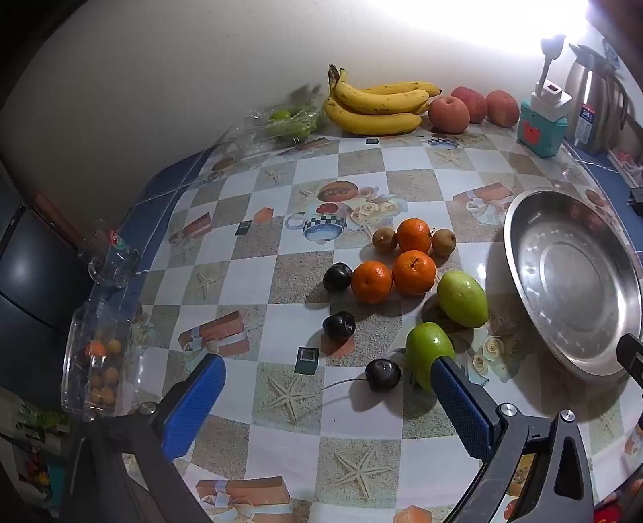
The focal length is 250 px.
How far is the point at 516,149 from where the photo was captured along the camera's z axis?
0.914 ft

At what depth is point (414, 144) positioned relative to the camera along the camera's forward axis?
32.2cm

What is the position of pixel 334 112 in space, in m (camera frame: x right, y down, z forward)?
(0.016, -0.294, 0.351)

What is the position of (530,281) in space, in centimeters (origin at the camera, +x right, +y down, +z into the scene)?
(20.8, -0.3, 18.8)

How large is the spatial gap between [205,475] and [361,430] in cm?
16.7

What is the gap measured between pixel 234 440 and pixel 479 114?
603mm

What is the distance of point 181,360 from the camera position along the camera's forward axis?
0.243 metres

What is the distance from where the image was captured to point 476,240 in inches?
8.93

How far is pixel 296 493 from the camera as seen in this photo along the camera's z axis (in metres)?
0.153

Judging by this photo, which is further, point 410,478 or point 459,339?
point 459,339

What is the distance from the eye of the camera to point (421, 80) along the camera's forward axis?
33.9cm

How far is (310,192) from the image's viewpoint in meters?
0.319

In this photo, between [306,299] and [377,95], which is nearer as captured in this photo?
[306,299]

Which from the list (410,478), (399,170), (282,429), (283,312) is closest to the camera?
(410,478)

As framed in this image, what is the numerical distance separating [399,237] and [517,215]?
141 mm

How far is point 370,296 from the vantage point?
20.6 cm

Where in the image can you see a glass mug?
[113,258]

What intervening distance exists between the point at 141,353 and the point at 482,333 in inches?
15.95
